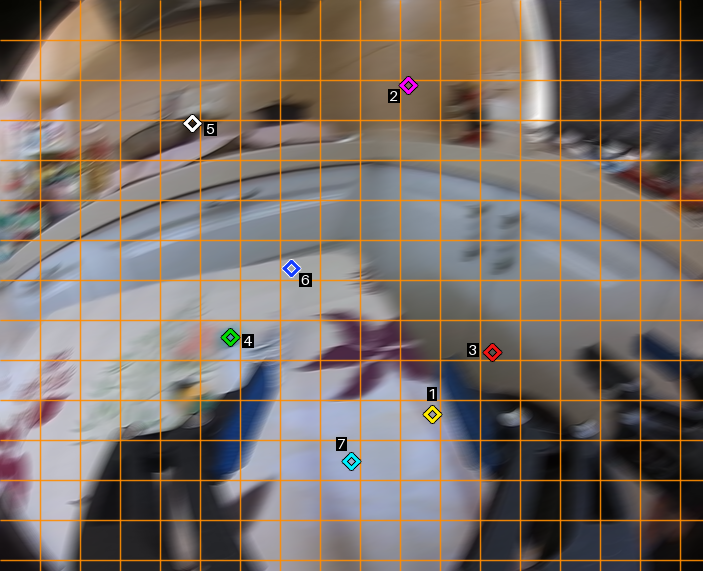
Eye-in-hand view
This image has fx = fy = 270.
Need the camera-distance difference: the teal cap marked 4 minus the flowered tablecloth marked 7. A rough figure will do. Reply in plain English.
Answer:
About 9 centimeters.
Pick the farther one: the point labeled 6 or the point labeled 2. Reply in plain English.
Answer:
The point labeled 2 is more distant.
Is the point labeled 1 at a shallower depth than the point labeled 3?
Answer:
Yep
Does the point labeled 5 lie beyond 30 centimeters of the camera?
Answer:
Yep
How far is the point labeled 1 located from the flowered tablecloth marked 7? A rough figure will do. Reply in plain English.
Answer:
Somewhere around 7 centimeters.
